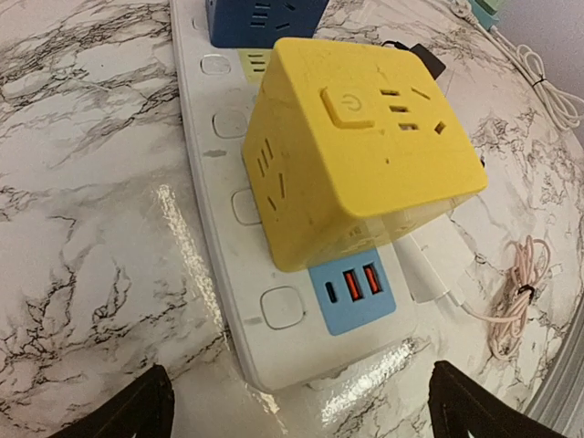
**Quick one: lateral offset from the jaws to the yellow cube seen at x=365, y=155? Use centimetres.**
1.5 cm right

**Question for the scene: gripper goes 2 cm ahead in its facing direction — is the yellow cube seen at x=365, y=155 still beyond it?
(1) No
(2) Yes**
1

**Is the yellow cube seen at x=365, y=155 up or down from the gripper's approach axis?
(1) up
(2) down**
1

